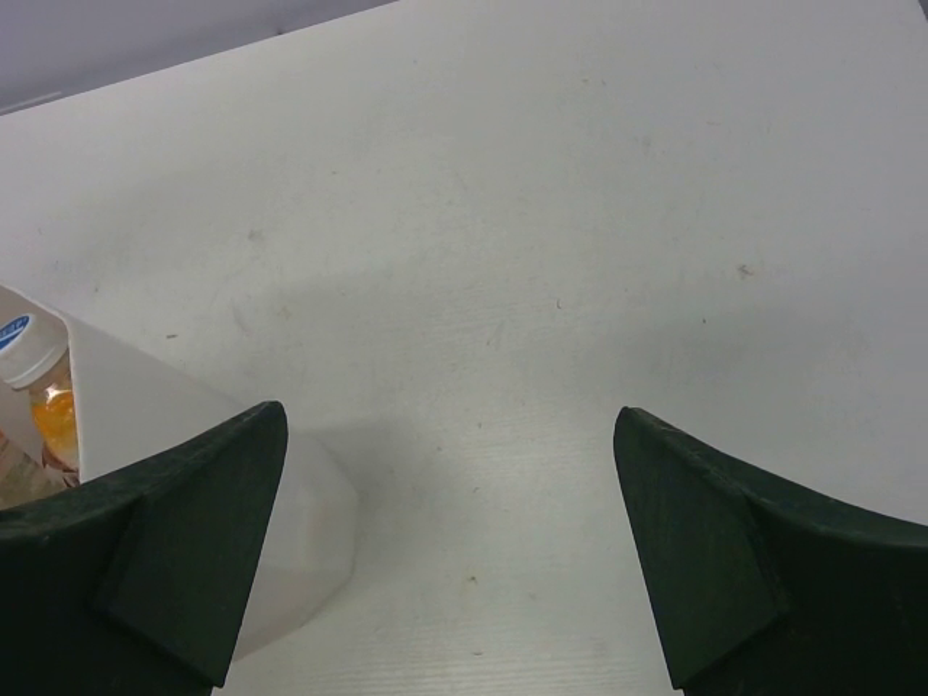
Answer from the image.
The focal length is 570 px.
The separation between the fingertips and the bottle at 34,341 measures 8.4 in.
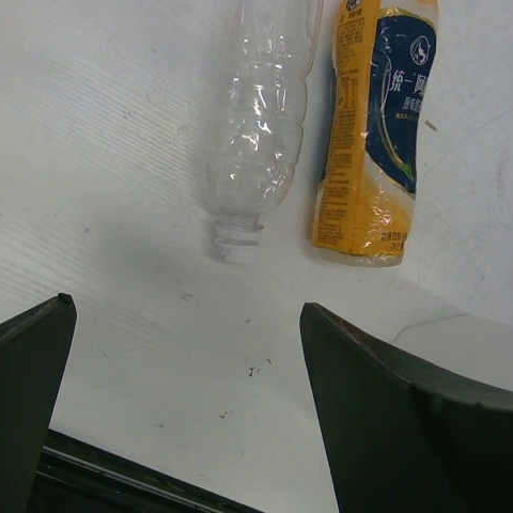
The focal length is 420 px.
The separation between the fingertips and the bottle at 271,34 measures 7.6 in.
